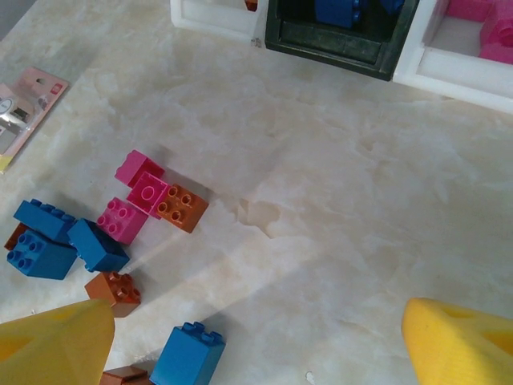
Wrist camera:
**Question:** If the blue brick located at (38, 257) were pushed farther away from the gripper in the camera view, which side of the gripper would it end up on, left or right?
**Answer:** left

**Question:** Starting at the blue brick located at (38, 257) and applying the offset to the blue lego located at (187, 361) twice, on which side of the blue lego located at (187, 361) do you land, right or left?
**Answer:** right

**Question:** To get the magenta pink lego located at (122, 220) more centred, should the arm rotate the camera a bit right?
**Answer:** no

**Question:** Which way should the orange-brown brick located at (115, 288) slide to reach the nearer side edge of the photo, right or left?
**Answer:** left

**Question:** If y grows downward from the top of the photo, does the blue brick located at (38, 257) have a smaller y than the blue lego located at (187, 361)?
**Answer:** yes

